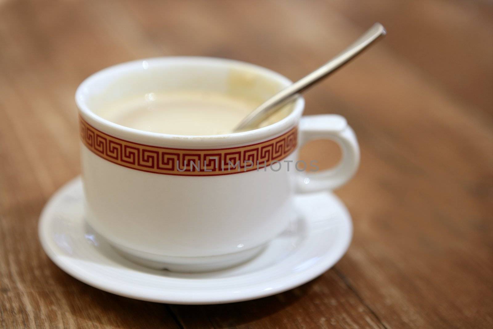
(1) How wide is the white ceramic cup from the gripper's point of view?
Solution: 0.085 m
(2) Guess how far the metal teaspoon is from the lens.
Solution: 0.338 m
(3) How long is the white saucer?
Solution: 0.125 m
(4) The white saucer is how far from the camera?
Solution: 0.309 m
